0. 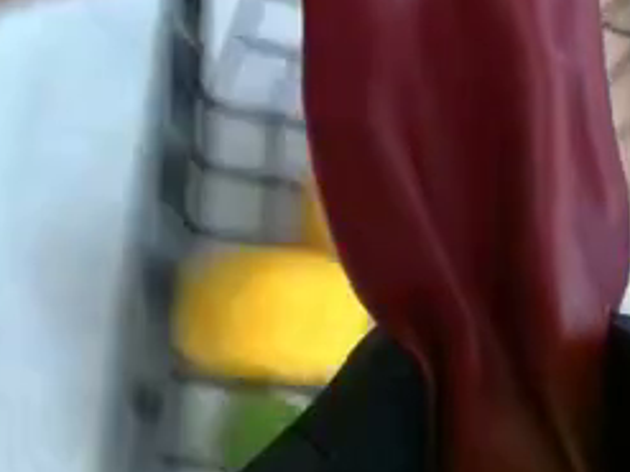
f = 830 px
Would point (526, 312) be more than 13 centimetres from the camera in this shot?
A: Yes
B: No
B
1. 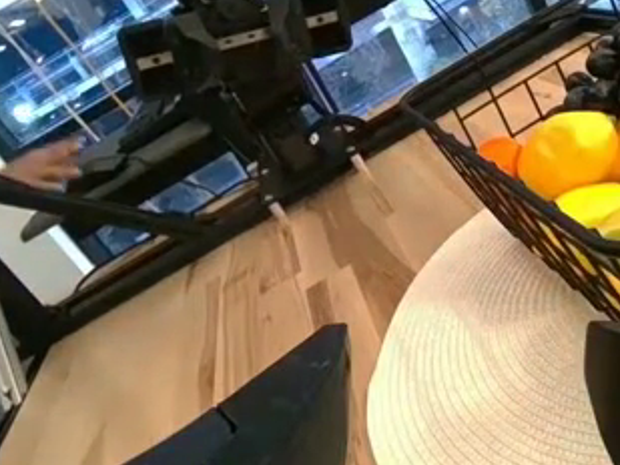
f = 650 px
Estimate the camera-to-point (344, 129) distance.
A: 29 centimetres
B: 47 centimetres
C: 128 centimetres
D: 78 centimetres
D
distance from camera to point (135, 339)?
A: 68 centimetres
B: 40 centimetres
A
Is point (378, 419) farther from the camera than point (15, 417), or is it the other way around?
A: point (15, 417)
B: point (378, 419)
A
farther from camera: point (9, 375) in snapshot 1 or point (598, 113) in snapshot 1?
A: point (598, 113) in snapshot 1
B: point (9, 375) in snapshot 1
B
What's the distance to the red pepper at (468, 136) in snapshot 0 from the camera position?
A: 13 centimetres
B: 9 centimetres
B
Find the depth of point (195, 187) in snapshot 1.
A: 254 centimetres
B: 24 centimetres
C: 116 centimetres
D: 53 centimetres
C
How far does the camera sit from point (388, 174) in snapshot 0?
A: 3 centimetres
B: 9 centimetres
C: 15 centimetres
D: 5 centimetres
B
